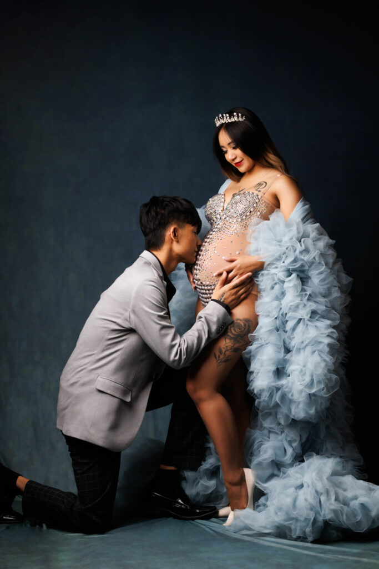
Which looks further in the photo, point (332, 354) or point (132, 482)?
point (132, 482)

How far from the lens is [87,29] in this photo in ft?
9.88

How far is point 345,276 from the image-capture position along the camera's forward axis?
2.00 m

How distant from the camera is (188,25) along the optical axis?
3.00 meters

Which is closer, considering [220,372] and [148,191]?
[220,372]

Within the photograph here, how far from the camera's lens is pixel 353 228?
2.76 metres

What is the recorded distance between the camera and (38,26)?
299 cm

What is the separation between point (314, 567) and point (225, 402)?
2.04 feet

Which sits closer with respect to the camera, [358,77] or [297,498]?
[297,498]

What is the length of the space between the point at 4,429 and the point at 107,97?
1.82 meters

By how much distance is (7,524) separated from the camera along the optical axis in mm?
2057

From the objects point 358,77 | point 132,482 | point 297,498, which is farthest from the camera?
point 358,77

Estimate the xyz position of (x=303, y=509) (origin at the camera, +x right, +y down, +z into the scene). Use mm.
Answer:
(363, 715, 1775)

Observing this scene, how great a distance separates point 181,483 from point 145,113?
1897 mm

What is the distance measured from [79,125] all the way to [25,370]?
1327 millimetres

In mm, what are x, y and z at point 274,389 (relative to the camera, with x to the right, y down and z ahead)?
(288, 353, 1885)

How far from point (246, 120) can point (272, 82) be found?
847 mm

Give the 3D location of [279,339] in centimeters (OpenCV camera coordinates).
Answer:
(31, 19, 191)

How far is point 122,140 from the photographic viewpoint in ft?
9.86

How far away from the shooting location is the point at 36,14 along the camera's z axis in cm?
299

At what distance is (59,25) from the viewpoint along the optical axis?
300cm

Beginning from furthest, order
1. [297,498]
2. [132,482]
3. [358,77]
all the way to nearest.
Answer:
[358,77], [132,482], [297,498]

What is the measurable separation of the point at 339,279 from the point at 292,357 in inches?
13.7
